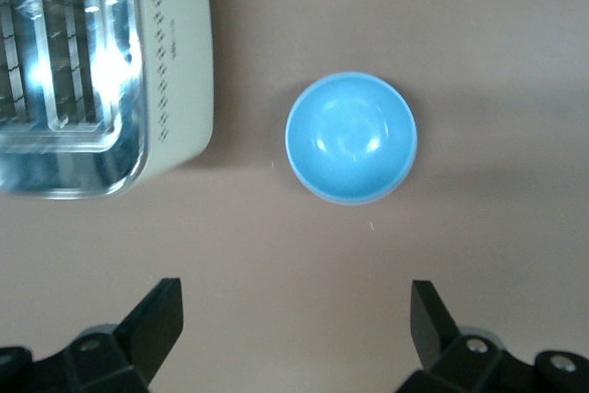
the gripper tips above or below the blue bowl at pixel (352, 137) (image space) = below
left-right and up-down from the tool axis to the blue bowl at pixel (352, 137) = right: 0.045 metres; up: 0.059 metres
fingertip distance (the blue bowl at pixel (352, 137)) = 0.287 metres
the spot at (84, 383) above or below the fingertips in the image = below
